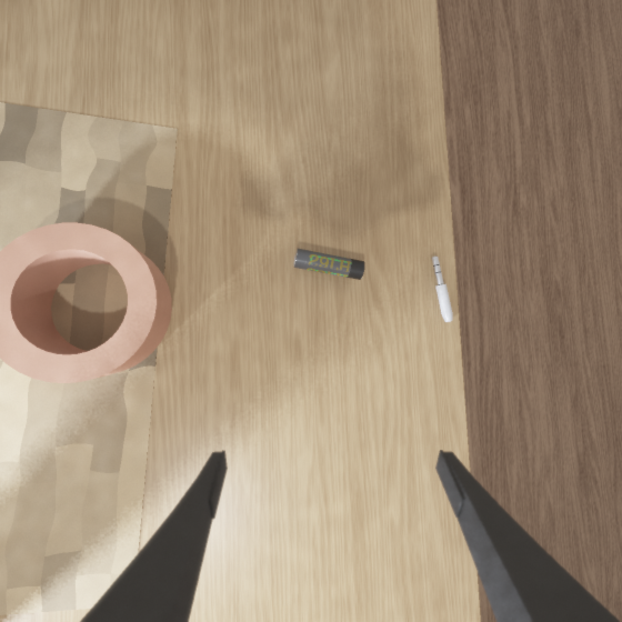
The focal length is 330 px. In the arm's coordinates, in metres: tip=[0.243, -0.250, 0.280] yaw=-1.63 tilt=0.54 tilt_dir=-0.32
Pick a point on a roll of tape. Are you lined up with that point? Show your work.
Roll of tape: pixel (36, 290)
Spot straight below the gripper: (282, 382)
Error right in the image ≈ -0.192 m
Error up in the image ≈ 0.077 m
Image right, in the arm's axes = (cos(yaw), sin(yaw)) = (cos(-1.63), sin(-1.63)) = (-0.059, -0.998)
Image up, in the arm's axes = (-sin(yaw), cos(yaw)) = (0.998, -0.059)
Move = error right * image right + error up * image up = -0.192 * (-0.059, -0.998) + 0.077 * (0.998, -0.059) = (0.088, 0.187) m
New position = tip + move = (0.243, -0.250) + (0.088, 0.187) = (0.331, -0.063) m
Length of the move = sqrt(0.088^2 + 0.187^2) = 0.207 m
Lined up (within 0.02 m)? 0.207 >= 0.02, so no
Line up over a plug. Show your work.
Plug: pixel (442, 291)
Spot straight below the gripper: (282, 382)
Error right in the image ≈ 0.158 m
Error up in the image ≈ 0.088 m
Image right, in the arm's axes = (cos(yaw), sin(yaw)) = (cos(-1.63), sin(-1.63)) = (-0.059, -0.998)
Image up, in the arm's axes = (-sin(yaw), cos(yaw)) = (0.998, -0.059)
Move = error right * image right + error up * image up = 0.158 * (-0.059, -0.998) + 0.088 * (0.998, -0.059) = (0.079, -0.163) m
New position = tip + move = (0.243, -0.250) + (0.079, -0.163) = (0.322, -0.413) m
Length of the move = sqrt(0.079^2 + (-0.163)^2) = 0.181 m
Already lined up (within 0.02 m)? 0.181 >= 0.02, so no
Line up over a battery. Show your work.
Battery: pixel (329, 263)
Spot straight below the gripper: (282, 382)
Error right in the image ≈ 0.041 m
Error up in the image ≈ 0.109 m
Image right, in the arm's axes = (cos(yaw), sin(yaw)) = (cos(-1.63), sin(-1.63)) = (-0.059, -0.998)
Image up, in the arm's axes = (-sin(yaw), cos(yaw)) = (0.998, -0.059)
Move = error right * image right + error up * image up = 0.041 * (-0.059, -0.998) + 0.109 * (0.998, -0.059) = (0.106, -0.047) m
New position = tip + move = (0.243, -0.250) + (0.106, -0.047) = (0.349, -0.297) m
Length of the move = sqrt(0.106^2 + (-0.047)^2) = 0.116 m
Already lined up (within 0.02 m)? 0.116 >= 0.02, so no
